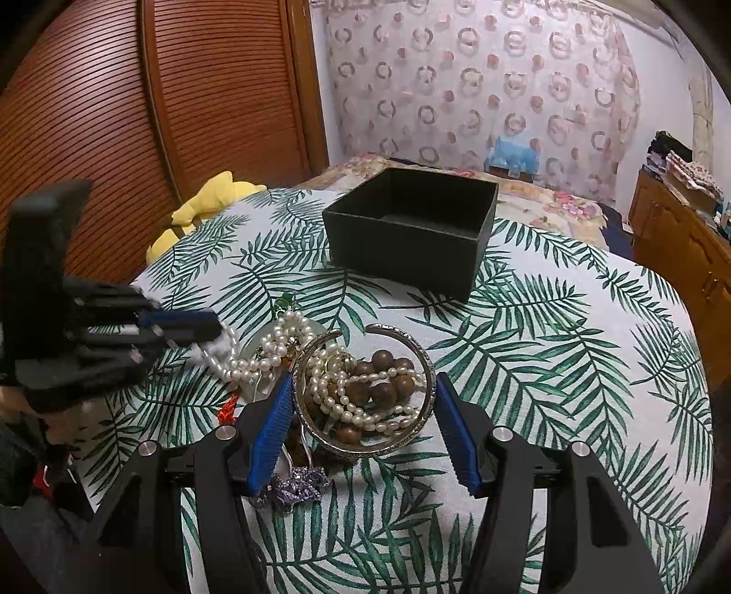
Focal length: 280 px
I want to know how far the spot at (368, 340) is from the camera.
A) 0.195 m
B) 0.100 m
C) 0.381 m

A) 0.195 m

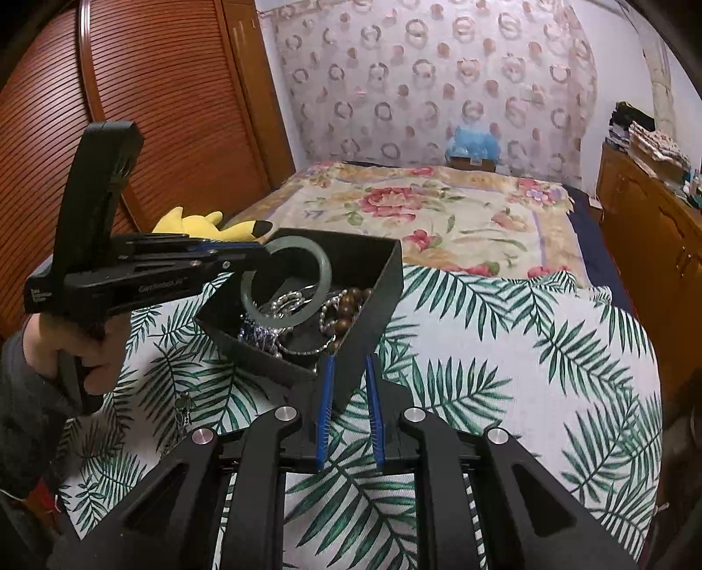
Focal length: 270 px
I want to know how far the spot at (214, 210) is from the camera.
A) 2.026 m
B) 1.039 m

B) 1.039 m

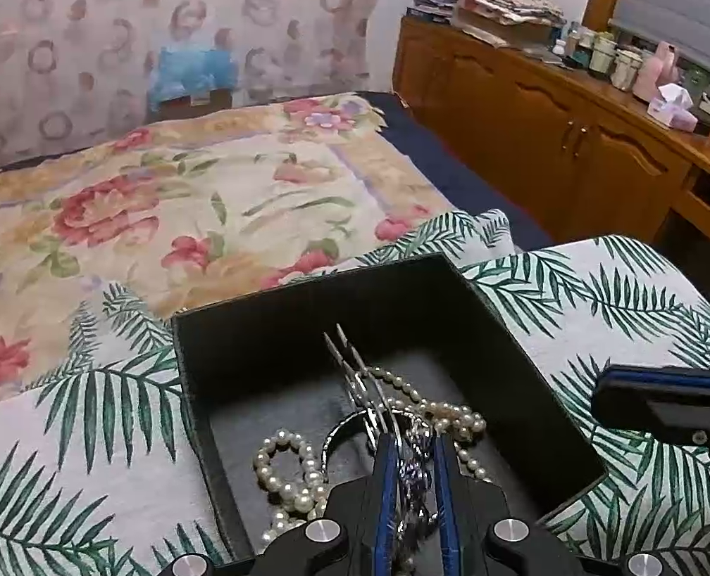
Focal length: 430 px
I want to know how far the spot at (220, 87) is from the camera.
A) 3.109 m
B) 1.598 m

B) 1.598 m

